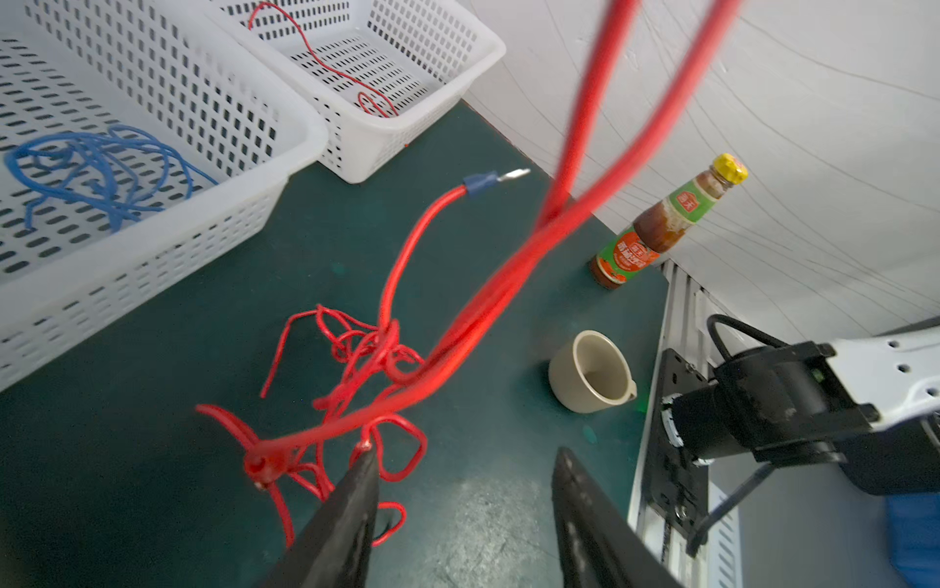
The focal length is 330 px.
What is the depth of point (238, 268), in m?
0.26
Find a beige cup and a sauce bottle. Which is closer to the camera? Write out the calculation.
Beige cup: at (582, 393), depth: about 29.2 cm
Sauce bottle: at (661, 225), depth: about 38.4 cm
Comparison: 29.2 < 38.4
Closer to the camera: beige cup
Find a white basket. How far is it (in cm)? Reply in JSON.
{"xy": [138, 64], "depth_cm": 26.3}
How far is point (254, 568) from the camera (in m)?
0.18
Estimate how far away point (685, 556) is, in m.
0.30
